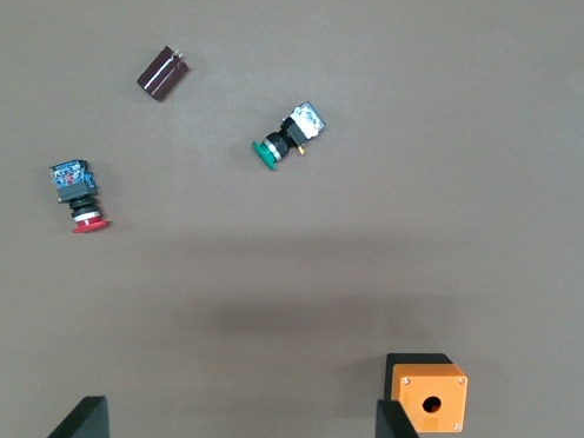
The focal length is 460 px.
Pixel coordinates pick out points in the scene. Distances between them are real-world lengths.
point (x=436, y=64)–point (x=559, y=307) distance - 0.338 m.
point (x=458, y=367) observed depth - 0.578 m.
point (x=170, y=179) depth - 0.528 m.
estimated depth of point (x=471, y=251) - 0.558 m.
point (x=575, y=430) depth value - 0.599 m.
